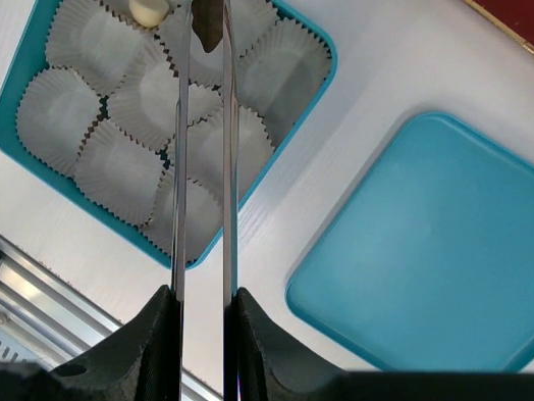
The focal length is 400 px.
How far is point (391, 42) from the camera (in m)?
0.267
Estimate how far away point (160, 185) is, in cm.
29.8
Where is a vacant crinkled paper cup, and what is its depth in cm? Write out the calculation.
Location: (59, 107)
Opposite edges: (37, 157), (75, 72)
Apparent span = sqrt((75 - 37)**2 + (157 - 72)**2) = 93 px
Real span ~ 7.2 cm
Distance = focal length * real span / apparent span = 400 * 7.2 / 93 = 31.0 cm
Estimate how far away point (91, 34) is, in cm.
30.0
